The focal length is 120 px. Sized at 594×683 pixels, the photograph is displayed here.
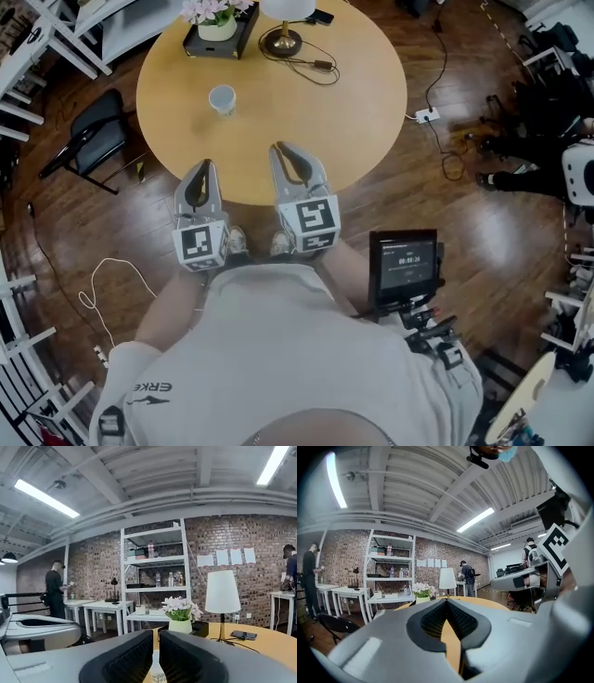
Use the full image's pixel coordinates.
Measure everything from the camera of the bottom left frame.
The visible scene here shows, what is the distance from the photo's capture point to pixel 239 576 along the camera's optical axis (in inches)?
67.44

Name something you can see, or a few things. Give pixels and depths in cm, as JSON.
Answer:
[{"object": "cup", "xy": [157, 672], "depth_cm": 26.2}]

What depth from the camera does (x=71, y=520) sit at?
2.689 meters

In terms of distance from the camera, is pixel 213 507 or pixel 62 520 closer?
pixel 213 507

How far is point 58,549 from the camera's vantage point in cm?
327.3

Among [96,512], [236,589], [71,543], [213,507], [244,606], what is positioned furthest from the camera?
[71,543]

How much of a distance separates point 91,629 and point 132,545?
7.149ft

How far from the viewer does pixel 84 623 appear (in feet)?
8.313

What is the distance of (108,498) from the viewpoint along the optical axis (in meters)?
1.926

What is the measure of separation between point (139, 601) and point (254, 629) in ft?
6.235

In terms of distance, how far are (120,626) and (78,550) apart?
233.4 centimetres

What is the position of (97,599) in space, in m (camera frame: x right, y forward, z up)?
(-1.204, 2.534, -0.808)

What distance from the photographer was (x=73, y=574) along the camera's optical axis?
2.881 meters

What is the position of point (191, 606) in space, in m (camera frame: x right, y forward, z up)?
(0.212, 0.532, -0.210)

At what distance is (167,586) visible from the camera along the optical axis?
2.085 m

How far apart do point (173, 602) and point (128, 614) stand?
1401 mm

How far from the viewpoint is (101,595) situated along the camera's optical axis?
2505 millimetres

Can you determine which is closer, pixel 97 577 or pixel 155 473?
pixel 155 473
